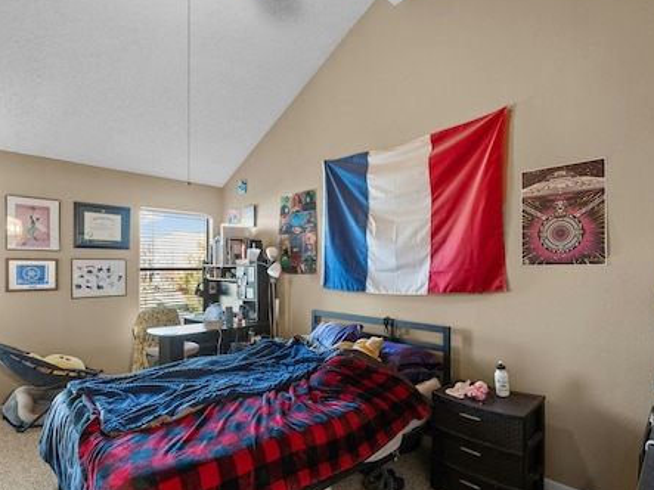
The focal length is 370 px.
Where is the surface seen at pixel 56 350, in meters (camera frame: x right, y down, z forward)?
(-2.69, 1.07, 3.77)

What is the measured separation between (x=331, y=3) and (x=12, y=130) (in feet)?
9.60

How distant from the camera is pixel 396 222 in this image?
2.87 m

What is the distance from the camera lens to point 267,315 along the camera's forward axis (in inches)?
153

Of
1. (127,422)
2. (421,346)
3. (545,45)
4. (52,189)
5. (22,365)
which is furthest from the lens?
(52,189)

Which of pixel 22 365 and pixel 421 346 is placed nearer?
pixel 421 346

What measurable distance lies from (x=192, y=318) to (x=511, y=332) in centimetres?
326

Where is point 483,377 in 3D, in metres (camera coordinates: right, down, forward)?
(1.05, 0.89, 2.38)

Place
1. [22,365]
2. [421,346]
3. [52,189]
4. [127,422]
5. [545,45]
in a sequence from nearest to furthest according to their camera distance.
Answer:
[127,422]
[545,45]
[421,346]
[22,365]
[52,189]

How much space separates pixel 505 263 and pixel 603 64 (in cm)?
117

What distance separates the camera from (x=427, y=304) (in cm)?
270

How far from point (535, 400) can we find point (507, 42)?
2.16m

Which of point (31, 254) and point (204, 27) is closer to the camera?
point (204, 27)

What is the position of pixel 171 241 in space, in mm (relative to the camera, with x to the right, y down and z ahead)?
(-1914, -24, 4719)

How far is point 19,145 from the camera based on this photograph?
3.61m

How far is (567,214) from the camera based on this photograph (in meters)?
2.06

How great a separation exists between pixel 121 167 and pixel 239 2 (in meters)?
2.29

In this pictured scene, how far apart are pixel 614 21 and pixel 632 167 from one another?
0.77 meters

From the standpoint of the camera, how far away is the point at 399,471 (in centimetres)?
233

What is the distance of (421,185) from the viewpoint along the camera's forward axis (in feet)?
8.90

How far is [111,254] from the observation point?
4186mm

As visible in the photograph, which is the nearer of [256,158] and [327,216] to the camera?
[327,216]

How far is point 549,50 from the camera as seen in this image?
2176 millimetres
